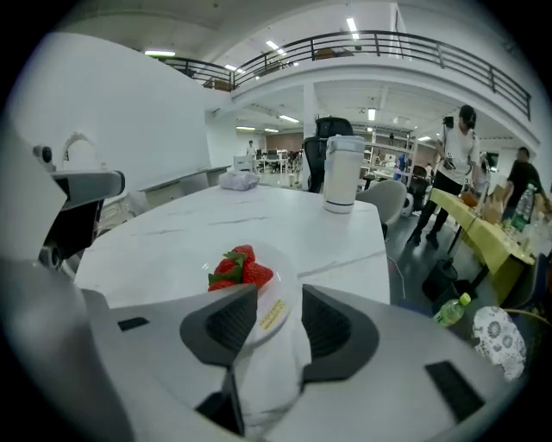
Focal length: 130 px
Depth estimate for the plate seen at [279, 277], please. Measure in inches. 6.2 inches
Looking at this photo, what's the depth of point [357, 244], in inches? 8.0 inches
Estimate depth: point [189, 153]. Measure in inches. 58.8 inches
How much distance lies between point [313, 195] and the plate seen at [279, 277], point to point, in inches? 13.9 inches
